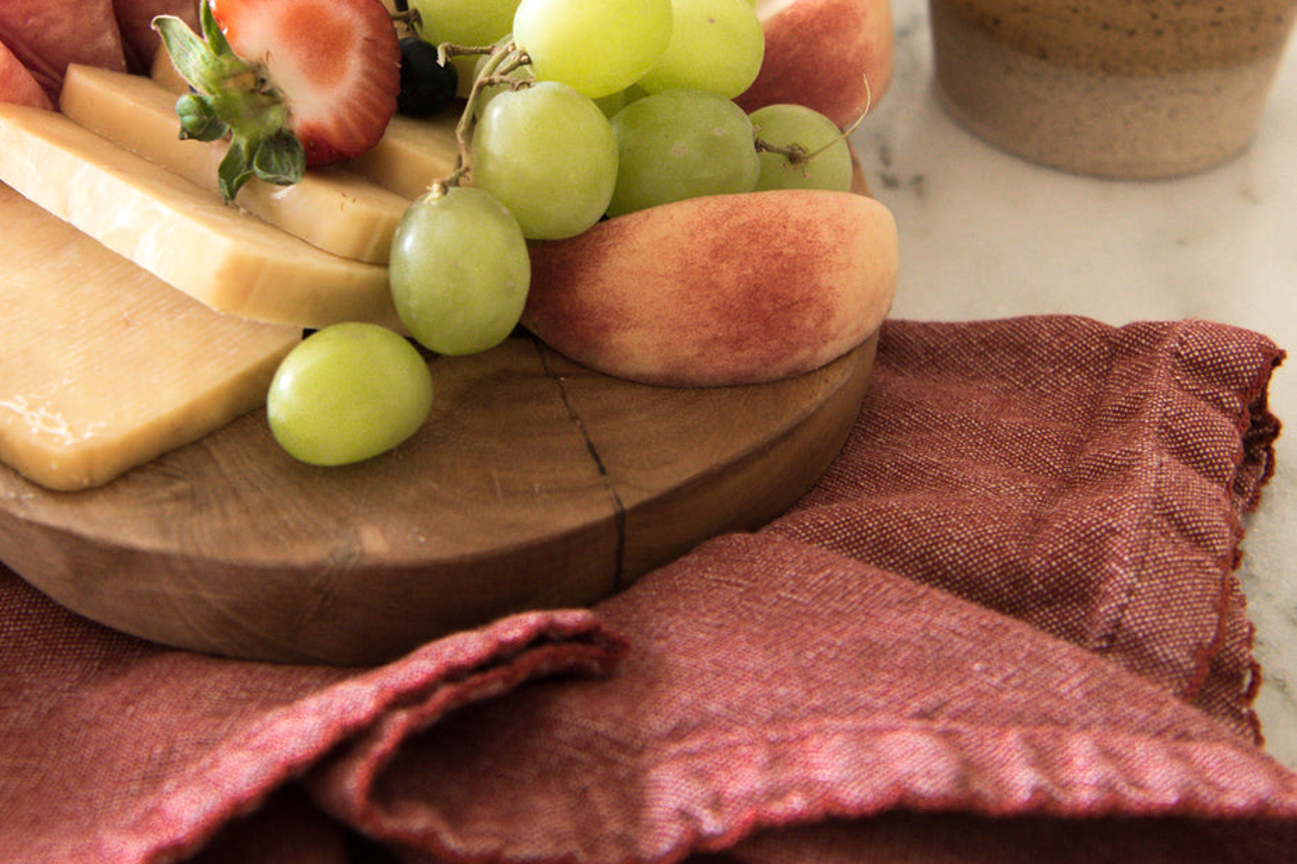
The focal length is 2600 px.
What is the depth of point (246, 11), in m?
0.39
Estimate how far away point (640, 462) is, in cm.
37.8
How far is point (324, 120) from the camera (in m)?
0.39
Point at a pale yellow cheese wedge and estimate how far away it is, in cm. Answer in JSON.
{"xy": [174, 225], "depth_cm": 38.1}
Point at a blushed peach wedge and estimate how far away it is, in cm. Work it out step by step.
Pixel: (717, 287)
Endpoints: (526, 309), (893, 264)
Span in the image = sqrt((893 - 526)^2 + (309 - 264)^2) = 370 px
Real span: about 5.5 cm
Distance = focal length * real span / span in the image = 2600 * 5.5 / 370 = 38.6 cm
